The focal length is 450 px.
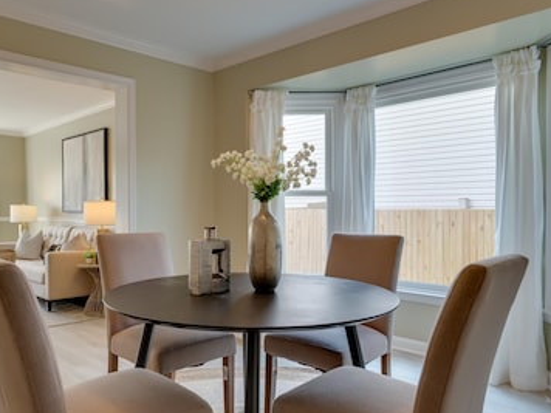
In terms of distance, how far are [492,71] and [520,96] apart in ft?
1.06

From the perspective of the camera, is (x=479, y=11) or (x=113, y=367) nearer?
(x=113, y=367)

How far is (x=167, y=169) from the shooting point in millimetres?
3801

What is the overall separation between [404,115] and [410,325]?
1634 mm

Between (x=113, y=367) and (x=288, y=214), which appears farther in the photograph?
(x=288, y=214)

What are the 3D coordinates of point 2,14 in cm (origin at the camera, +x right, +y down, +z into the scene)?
(-179, -125, 284)

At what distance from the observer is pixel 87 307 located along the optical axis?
15.2 ft

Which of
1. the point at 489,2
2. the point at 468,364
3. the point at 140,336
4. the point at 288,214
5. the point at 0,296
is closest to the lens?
the point at 0,296

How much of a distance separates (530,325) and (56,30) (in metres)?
3.69

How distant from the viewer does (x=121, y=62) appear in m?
3.49

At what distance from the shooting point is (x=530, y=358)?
280 cm

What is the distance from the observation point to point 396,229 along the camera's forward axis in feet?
11.9

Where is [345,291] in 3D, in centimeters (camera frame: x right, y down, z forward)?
(28, 35, 183)

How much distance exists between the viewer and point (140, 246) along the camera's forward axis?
238 centimetres

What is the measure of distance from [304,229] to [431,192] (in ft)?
3.56

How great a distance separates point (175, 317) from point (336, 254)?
139 cm

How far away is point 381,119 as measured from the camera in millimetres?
3721

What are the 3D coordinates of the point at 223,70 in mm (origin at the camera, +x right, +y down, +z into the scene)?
(-483, -1229, 4062)

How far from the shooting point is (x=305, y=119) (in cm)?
398

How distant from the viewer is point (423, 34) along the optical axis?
2.83m

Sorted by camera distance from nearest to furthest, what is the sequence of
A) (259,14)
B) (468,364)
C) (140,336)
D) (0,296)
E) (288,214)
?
(0,296) → (468,364) → (140,336) → (259,14) → (288,214)

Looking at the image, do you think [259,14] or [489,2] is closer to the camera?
[489,2]

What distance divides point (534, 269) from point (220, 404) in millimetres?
2050
